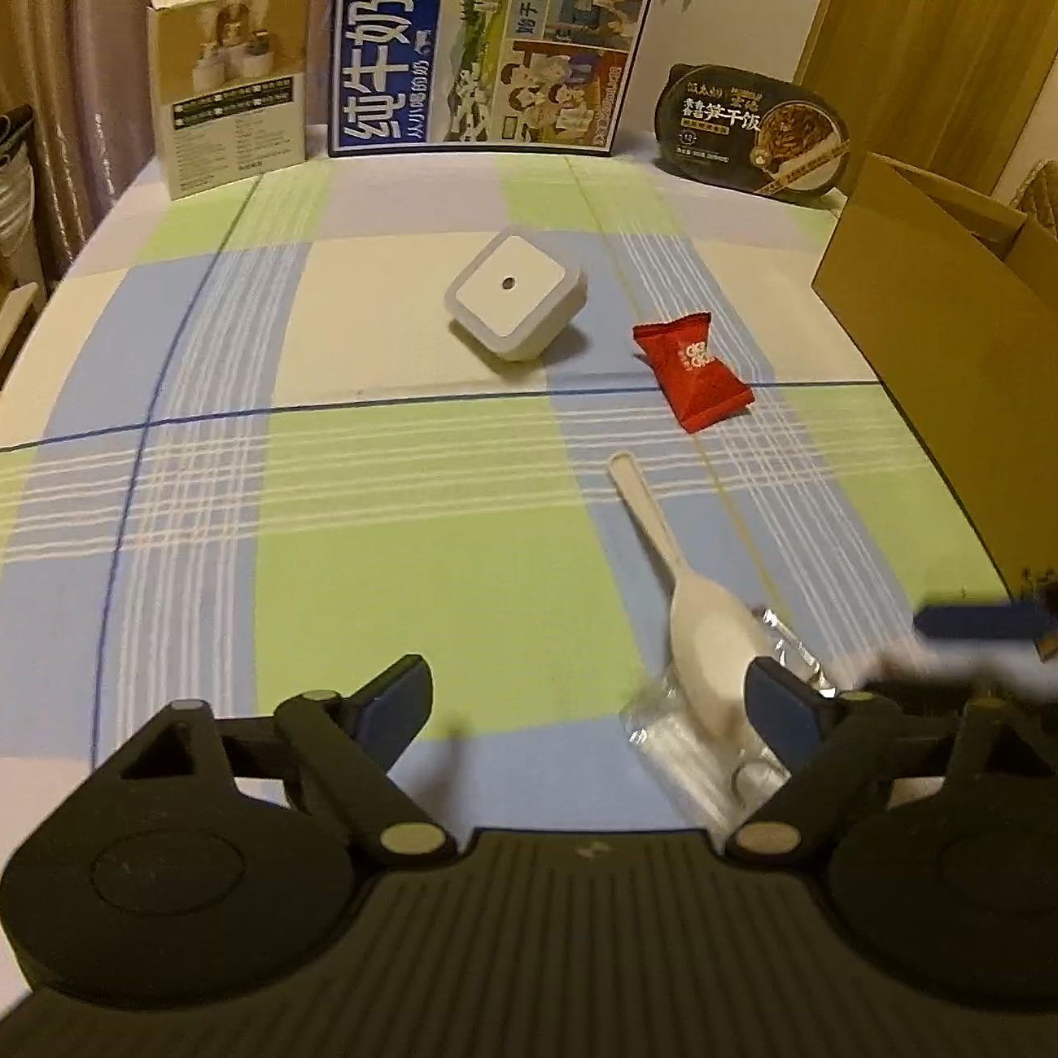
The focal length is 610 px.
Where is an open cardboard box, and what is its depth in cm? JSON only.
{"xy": [1010, 358], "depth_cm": 27.0}
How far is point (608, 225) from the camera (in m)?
0.441
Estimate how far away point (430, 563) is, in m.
0.239
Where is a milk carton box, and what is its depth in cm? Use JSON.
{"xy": [482, 73], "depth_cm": 43.0}
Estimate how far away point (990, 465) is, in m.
0.297
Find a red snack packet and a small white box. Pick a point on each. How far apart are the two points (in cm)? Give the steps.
Red snack packet: at (692, 375), depth ≈ 31.7 cm
Small white box: at (228, 98), depth ≈ 34.1 cm
Difference across the image ≈ 44.2 cm
Depth difference = 34.1 - 31.7 = 2.4 cm
Total distance = sqrt(difference across the image^2 + depth difference^2) = sqrt(44.2^2 + 2.4^2) = 44.3 cm
